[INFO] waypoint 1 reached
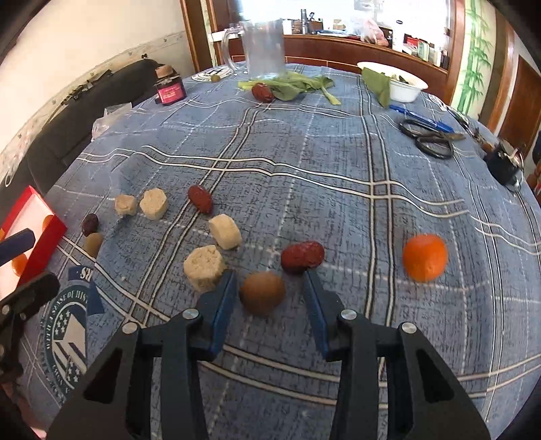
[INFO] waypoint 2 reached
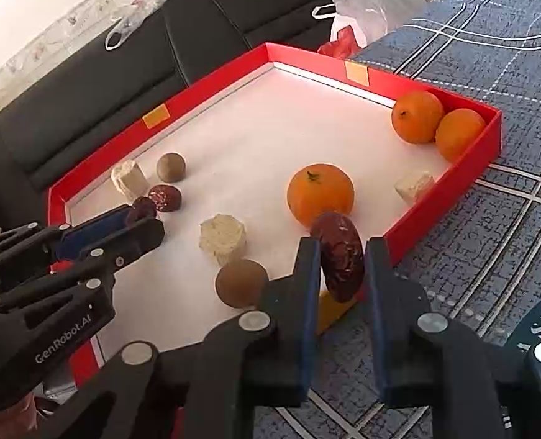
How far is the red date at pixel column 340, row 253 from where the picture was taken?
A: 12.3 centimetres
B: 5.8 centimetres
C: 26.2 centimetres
A
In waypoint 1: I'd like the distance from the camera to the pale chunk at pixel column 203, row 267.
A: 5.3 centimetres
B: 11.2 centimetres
B
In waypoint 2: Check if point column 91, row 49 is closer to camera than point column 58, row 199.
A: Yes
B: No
B
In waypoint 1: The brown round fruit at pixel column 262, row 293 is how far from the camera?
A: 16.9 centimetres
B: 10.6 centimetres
B
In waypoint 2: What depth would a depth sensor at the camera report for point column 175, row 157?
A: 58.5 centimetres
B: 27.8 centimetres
B
